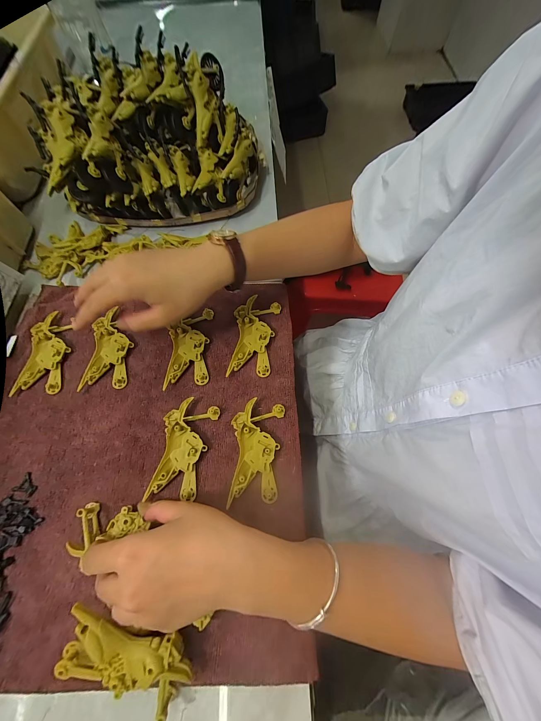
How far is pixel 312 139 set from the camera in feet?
5.281

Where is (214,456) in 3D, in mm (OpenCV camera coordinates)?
(-58, 101, 275)

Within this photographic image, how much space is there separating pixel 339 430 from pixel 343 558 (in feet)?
0.557

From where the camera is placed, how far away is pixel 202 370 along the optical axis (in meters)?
0.307

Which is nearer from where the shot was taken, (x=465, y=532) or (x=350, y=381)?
(x=465, y=532)

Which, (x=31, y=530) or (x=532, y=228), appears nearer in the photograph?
(x=532, y=228)

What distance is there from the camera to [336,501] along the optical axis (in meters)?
0.358

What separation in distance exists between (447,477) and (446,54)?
2.758 metres

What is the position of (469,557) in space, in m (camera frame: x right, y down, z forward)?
(0.145, 0.143, 0.191)

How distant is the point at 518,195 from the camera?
6.58 inches

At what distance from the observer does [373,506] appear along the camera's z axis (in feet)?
1.059

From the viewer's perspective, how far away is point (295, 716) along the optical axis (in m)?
0.214

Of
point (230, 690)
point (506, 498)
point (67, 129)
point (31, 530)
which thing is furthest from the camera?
point (67, 129)

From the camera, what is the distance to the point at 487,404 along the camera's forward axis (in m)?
0.177

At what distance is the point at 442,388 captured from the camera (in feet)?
0.673

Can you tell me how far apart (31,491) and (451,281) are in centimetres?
43.1

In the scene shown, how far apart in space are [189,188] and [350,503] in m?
0.466

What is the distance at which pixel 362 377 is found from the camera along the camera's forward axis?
330mm

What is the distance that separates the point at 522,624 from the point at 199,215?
1.588 feet

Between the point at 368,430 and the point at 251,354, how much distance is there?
164 mm

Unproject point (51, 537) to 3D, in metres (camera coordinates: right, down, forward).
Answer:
(-0.209, 0.170, 0.251)

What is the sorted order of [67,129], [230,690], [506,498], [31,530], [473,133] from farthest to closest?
[67,129], [31,530], [230,690], [473,133], [506,498]

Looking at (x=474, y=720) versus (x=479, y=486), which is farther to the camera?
(x=474, y=720)
